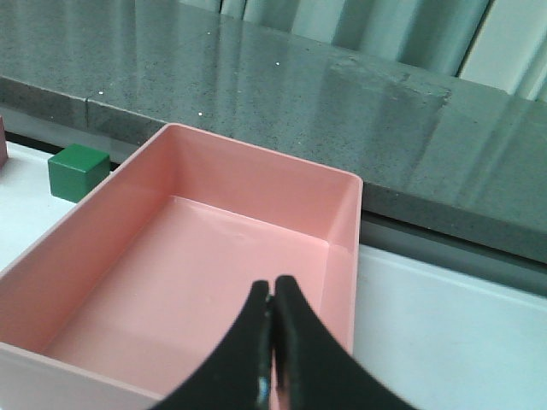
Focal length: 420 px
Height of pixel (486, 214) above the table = 9 centimetres
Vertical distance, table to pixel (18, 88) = 9 centimetres
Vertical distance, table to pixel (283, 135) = 9 centimetres
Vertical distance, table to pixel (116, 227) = 5 centimetres
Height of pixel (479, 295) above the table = 0 centimetres
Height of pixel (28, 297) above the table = 7 centimetres
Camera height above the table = 33 centimetres
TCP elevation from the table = 24 centimetres
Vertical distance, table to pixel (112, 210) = 7 centimetres
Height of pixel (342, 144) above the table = 9 centimetres
